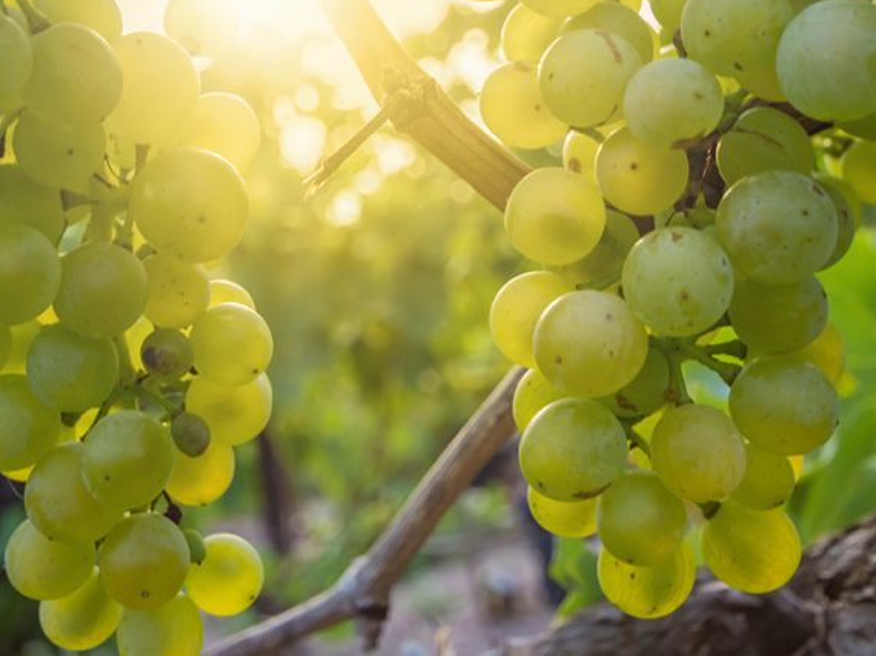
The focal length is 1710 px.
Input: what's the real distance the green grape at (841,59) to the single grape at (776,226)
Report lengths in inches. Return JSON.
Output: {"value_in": 1.0}
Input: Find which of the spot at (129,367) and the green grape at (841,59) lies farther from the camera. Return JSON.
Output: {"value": "spot at (129,367)"}
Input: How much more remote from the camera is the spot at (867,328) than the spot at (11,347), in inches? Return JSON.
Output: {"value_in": 9.8}
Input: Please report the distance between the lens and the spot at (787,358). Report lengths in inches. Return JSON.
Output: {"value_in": 9.7}
